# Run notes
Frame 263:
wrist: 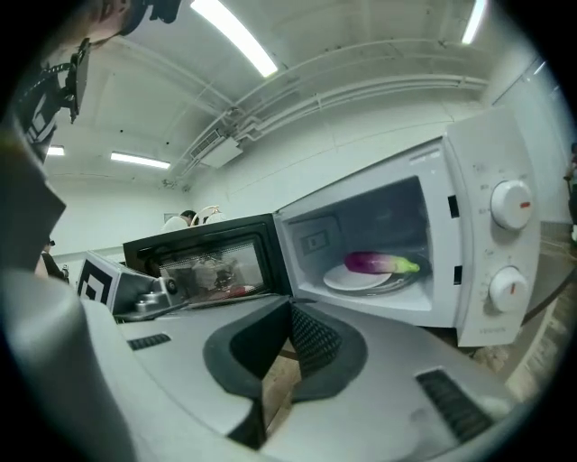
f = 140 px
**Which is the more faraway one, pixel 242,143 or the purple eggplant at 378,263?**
Pixel 242,143.

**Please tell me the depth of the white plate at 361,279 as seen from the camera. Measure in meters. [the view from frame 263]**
0.25 metres.

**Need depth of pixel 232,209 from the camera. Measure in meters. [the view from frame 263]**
3.21 metres.

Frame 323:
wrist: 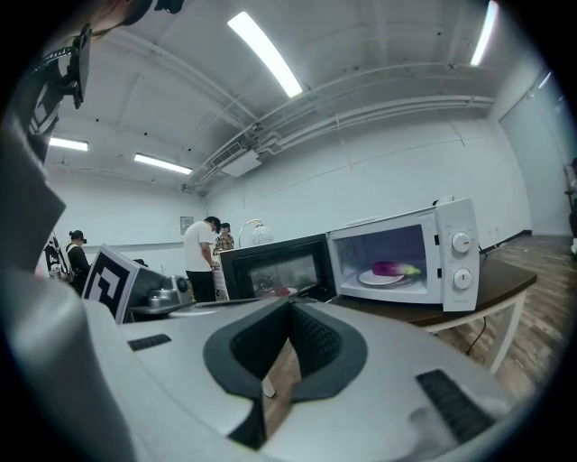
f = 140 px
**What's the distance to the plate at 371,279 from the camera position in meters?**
0.40 metres.

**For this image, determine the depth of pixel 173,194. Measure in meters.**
3.34 metres.

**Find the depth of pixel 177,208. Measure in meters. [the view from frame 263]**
3.49 metres.

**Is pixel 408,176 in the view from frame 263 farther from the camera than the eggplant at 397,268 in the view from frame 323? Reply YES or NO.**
NO.

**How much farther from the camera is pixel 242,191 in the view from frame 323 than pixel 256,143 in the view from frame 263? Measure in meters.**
0.80 metres.

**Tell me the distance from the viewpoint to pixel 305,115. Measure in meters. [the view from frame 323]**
2.21 metres.

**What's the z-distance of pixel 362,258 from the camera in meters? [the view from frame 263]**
0.27 metres.

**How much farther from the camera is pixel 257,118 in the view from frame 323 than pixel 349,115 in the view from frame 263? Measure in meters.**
0.32 metres.

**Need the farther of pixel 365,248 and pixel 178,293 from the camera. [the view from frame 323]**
Pixel 365,248.

